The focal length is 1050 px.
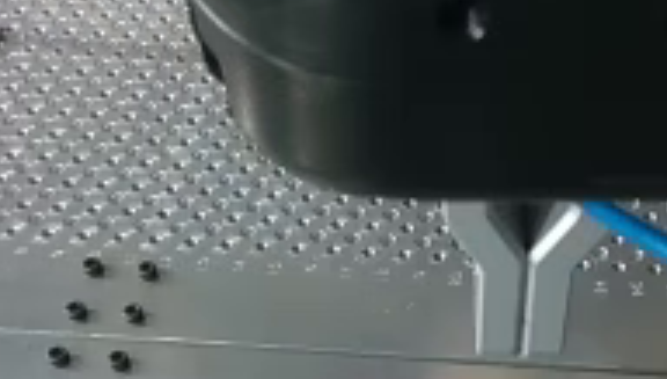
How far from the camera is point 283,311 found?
22.15 inches

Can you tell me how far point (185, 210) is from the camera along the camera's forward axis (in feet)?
2.033

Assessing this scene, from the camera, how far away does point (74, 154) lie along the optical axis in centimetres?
65.8

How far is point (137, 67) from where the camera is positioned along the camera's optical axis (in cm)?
71.5

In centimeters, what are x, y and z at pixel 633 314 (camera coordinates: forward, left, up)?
(54.7, -16.0, -6.6)

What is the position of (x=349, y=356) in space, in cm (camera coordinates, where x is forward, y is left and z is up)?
(53.9, -0.8, -8.6)

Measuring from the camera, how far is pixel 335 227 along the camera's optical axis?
23.84 inches

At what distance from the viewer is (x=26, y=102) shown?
69.5 cm

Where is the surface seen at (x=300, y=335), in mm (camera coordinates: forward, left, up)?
(550, 17, -76)

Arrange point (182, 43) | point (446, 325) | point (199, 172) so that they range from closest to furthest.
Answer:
point (446, 325) < point (199, 172) < point (182, 43)

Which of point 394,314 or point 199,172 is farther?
point 199,172

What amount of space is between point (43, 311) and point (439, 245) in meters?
0.215

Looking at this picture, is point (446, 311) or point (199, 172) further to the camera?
point (199, 172)

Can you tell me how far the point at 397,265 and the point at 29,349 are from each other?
0.642 feet

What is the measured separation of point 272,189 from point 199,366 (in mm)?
130

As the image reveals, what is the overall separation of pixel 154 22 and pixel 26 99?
0.105 m

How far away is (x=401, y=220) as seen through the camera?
1.983 ft

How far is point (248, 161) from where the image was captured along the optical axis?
648 mm

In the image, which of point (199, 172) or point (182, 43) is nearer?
point (199, 172)

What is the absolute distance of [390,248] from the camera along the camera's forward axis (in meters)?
0.590

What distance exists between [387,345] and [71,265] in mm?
182

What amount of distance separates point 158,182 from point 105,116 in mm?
70

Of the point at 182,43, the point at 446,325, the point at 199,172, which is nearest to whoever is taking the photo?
the point at 446,325
